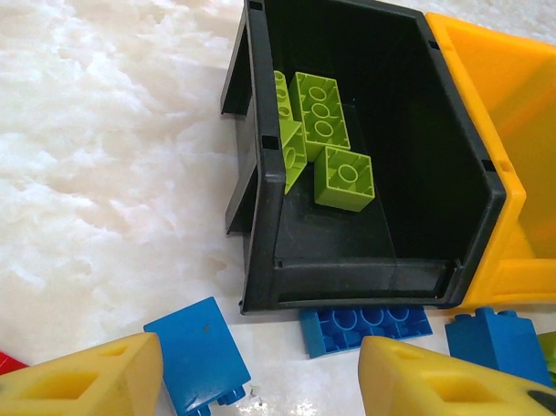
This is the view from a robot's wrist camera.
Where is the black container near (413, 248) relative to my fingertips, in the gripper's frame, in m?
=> right: 0.092, down: 0.037, forward: 0.118
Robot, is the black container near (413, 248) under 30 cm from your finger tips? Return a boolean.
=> true
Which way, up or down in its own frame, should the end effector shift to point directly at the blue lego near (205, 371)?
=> down
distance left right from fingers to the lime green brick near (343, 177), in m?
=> right: 0.053
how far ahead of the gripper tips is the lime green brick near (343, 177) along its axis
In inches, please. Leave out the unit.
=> 5.9
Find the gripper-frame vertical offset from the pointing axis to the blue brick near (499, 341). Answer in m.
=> down: 0.068
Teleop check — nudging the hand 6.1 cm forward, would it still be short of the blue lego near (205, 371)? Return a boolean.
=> false
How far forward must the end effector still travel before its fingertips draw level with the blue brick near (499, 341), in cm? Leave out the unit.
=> 7.3
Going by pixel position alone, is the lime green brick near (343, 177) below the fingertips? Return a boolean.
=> false
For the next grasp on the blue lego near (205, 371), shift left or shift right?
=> left
